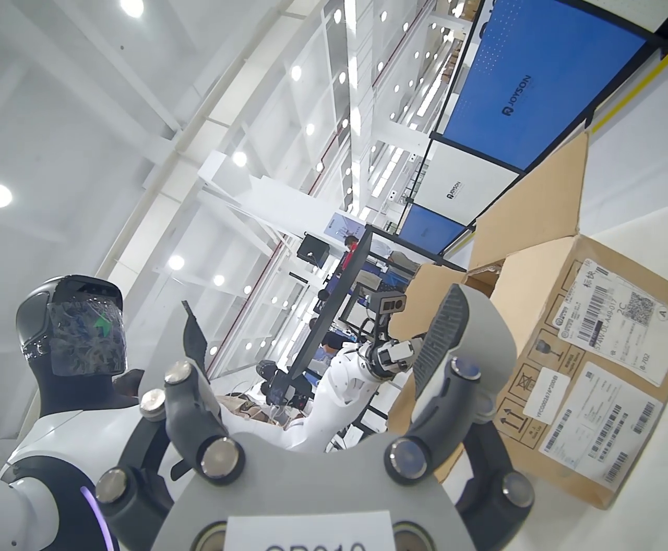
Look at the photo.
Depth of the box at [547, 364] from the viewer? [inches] Estimated at 9.1 in.
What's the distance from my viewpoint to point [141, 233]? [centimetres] It's roughly 362.7 cm from the lens.
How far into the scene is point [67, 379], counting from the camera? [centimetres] Roughly 38.5 cm.
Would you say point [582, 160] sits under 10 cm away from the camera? Nope.
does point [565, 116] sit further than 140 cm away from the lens Yep.
